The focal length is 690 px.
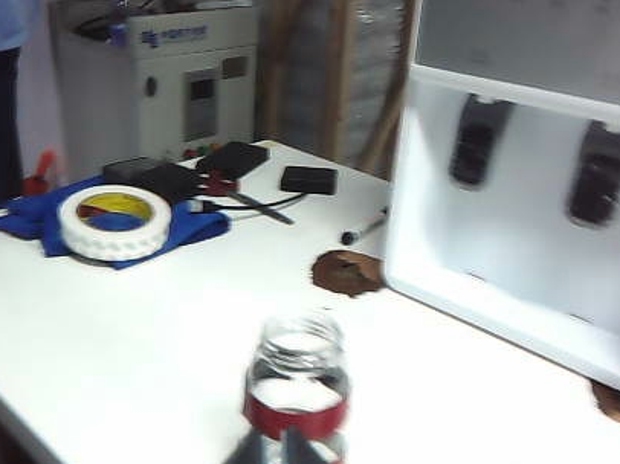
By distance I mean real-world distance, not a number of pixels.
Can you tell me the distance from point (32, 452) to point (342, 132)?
2.055 m

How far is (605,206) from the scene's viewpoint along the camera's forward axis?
53.4 cm

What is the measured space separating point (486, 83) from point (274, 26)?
1.969 meters

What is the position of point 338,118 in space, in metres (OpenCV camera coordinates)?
(0.095, -0.386, 2.397)

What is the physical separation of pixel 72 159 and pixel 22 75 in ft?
1.127

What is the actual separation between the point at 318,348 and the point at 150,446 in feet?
0.553

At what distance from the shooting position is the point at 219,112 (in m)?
2.213

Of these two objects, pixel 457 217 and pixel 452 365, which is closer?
pixel 452 365

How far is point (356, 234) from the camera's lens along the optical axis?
0.798m

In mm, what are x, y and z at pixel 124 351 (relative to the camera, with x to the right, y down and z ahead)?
(-157, 102, 577)

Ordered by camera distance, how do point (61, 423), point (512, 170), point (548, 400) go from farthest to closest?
1. point (512, 170)
2. point (548, 400)
3. point (61, 423)

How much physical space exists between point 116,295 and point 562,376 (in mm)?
404

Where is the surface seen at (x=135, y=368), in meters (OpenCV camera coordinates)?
(-0.143, 0.112, 0.556)

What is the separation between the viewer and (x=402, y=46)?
2521mm

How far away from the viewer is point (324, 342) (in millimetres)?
404

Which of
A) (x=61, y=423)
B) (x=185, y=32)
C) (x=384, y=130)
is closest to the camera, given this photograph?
(x=61, y=423)

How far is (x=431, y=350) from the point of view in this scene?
1.999 ft

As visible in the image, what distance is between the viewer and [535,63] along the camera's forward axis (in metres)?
0.524

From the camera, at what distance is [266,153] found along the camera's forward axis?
1040 mm

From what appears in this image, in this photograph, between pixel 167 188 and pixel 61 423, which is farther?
pixel 167 188

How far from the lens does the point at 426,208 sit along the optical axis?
2.203 ft

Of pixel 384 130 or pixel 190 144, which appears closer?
pixel 190 144

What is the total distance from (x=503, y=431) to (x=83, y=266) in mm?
432
